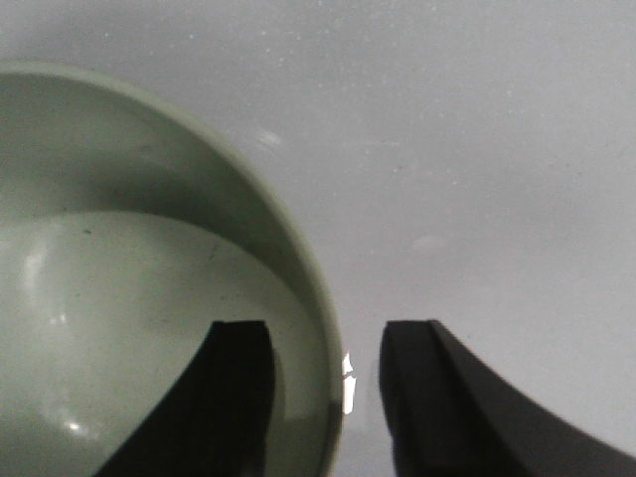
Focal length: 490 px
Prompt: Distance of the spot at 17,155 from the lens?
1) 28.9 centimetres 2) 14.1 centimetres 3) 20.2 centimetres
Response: 2

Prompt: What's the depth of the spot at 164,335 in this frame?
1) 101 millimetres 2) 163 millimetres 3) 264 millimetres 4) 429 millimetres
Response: 2

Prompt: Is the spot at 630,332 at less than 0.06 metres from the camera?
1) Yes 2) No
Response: 2

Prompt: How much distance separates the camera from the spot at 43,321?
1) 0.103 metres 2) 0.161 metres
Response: 2

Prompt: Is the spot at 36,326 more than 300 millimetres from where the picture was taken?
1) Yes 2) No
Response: 2

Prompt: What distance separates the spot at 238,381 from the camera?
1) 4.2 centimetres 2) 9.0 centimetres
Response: 2

